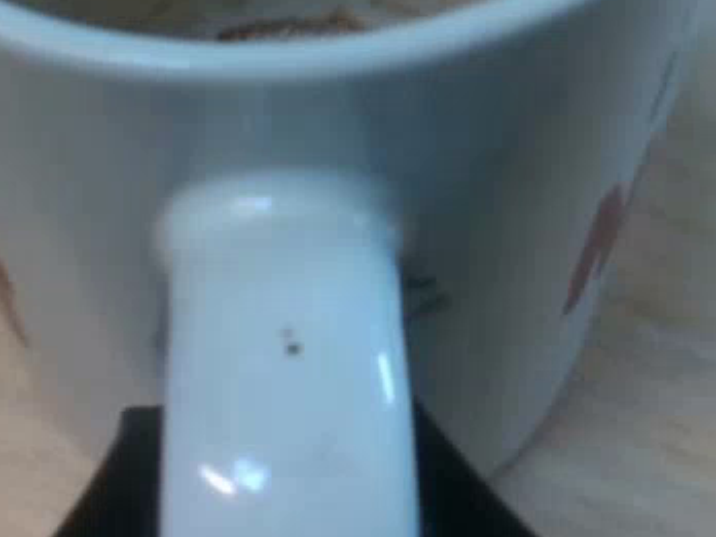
Seen from the camera, the spot at (712, 180) lies further off than the spot at (303, 369) by about 108 millimeters.
The distance from the camera to the spot at (99, 385) is 135 millimeters.
Of the spot at (245, 472) and the spot at (472, 379), the more distant from the viewpoint is the spot at (472, 379).
The depth of the spot at (410, 237) is 102 millimeters.
